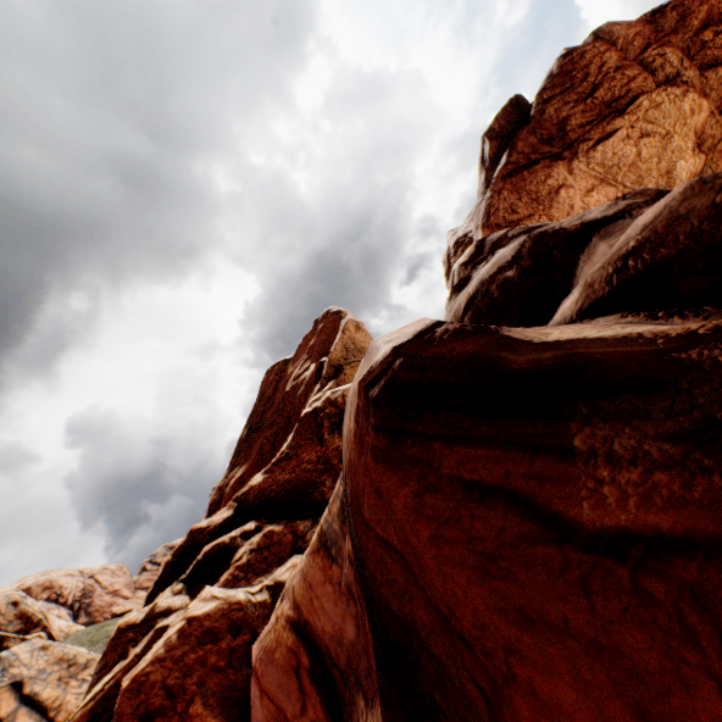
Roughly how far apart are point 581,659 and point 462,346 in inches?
93.4

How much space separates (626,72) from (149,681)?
34302 mm

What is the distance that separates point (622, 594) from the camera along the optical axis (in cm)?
210

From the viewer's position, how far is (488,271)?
7833 millimetres

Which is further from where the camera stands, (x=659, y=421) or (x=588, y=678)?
(x=659, y=421)

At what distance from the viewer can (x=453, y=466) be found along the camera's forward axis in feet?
10.1

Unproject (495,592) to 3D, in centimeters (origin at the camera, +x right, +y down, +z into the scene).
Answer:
(84, 144, 246)

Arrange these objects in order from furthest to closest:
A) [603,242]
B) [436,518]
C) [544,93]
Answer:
1. [544,93]
2. [603,242]
3. [436,518]

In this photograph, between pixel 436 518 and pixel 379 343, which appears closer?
pixel 436 518

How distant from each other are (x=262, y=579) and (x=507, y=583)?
39.6 feet

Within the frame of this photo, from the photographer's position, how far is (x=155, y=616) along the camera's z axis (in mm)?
12347

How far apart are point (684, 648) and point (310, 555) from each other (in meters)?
6.22

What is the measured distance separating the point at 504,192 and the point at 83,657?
4565 centimetres

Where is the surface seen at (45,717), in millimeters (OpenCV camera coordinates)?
(-18559, 21006, 23729)

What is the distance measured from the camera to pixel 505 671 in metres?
2.34

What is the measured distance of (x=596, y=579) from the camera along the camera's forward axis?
7.16 ft

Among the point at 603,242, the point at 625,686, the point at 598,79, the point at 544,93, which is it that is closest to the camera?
the point at 625,686

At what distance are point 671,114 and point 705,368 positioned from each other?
88.5 feet

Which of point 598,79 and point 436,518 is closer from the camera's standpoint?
point 436,518

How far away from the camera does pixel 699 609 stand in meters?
1.94

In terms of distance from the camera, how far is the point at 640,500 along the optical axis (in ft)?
7.37

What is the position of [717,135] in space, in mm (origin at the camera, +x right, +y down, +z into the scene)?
(21023, -13253, 22444)

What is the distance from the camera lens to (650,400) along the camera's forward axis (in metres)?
2.58
